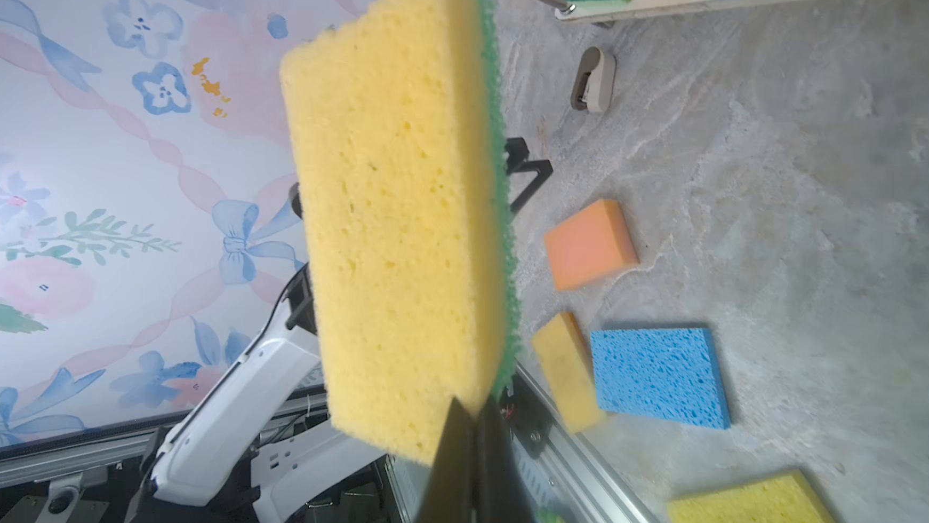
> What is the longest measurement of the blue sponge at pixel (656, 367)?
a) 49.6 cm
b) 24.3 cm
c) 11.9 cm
c
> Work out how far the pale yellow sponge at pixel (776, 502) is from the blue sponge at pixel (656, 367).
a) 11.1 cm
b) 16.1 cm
a
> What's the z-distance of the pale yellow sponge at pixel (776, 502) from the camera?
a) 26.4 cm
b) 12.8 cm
a
